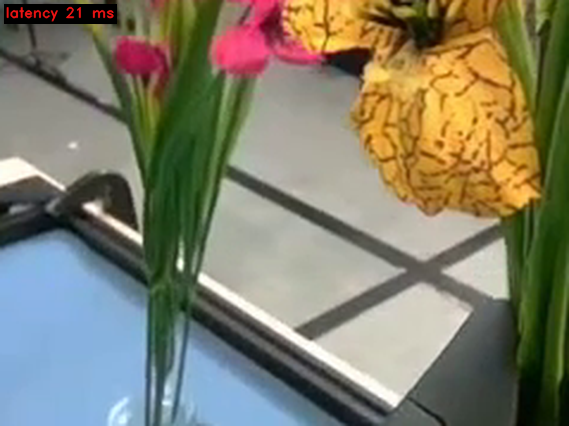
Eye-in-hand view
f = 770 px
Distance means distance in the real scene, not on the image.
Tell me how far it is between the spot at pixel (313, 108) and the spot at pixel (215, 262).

138 centimeters

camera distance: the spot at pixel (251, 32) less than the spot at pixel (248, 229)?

Yes

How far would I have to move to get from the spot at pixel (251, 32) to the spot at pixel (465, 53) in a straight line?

14 centimeters

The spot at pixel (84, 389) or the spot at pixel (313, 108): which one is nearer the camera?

The spot at pixel (84, 389)

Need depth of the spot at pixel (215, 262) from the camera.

249 centimeters

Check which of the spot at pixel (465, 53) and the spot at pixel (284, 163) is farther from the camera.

The spot at pixel (284, 163)

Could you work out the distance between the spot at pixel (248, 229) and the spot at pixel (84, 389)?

210 centimeters

